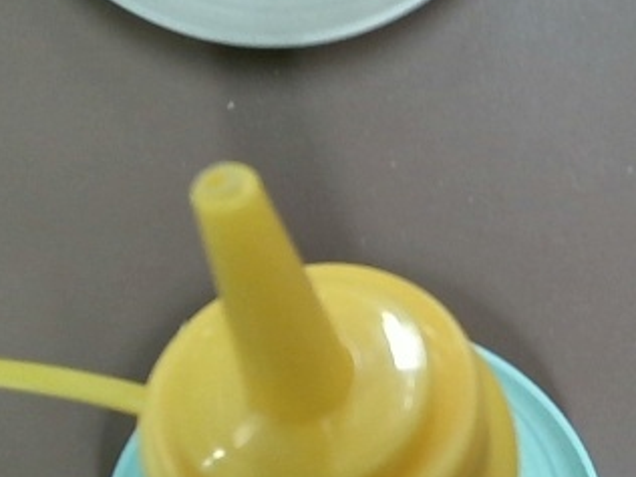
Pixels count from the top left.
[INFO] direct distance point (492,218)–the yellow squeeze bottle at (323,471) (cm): 22.1
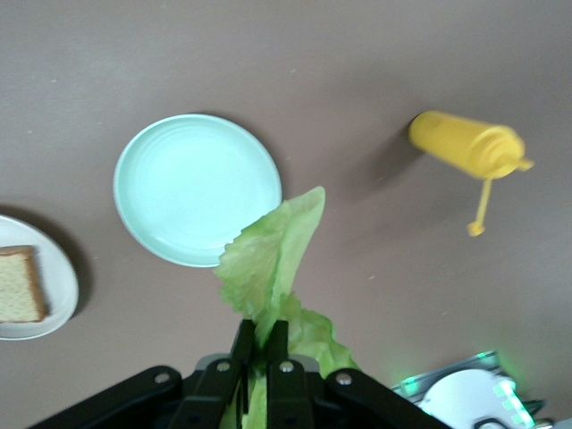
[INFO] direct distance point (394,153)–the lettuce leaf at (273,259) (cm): 32.9
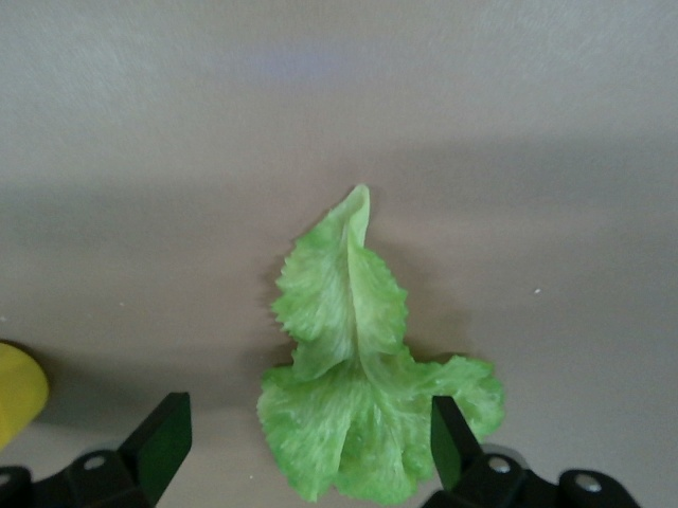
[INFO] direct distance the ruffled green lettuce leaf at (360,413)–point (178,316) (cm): 10.0
